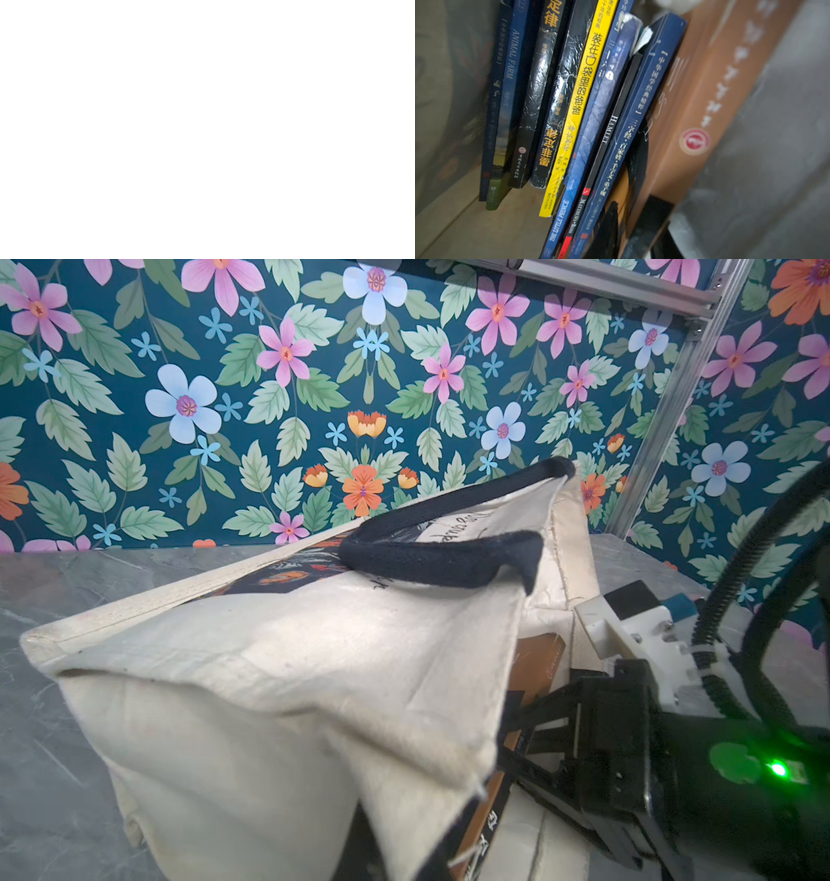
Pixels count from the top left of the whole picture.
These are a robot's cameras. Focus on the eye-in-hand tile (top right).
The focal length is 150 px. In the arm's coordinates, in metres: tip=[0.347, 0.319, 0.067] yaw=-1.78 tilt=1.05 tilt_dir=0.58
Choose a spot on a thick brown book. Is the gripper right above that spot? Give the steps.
Thick brown book: pixel (695, 107)
Spot straight below the gripper: (630, 208)
Gap right in the picture ≈ 0.058 m
Gap up in the picture ≈ 0.046 m
Picture right, in the arm's axes = (cos(yaw), sin(yaw)) = (cos(-1.78), sin(-1.78)) = (-0.208, -0.978)
Picture up, in the arm's axes = (-sin(yaw), cos(yaw)) = (0.978, -0.208)
Move = gap right × picture right + gap up × picture up = 0.058 × (-0.208, -0.978) + 0.046 × (0.978, -0.208) = (0.033, -0.066) m
Target = tip + move = (0.347, 0.319) + (0.033, -0.066) = (0.380, 0.253) m
Distance to move = √(0.033² + (-0.066)²) = 0.074 m
Lined up (within 0.02 m)? 0.074 ≥ 0.02, so no
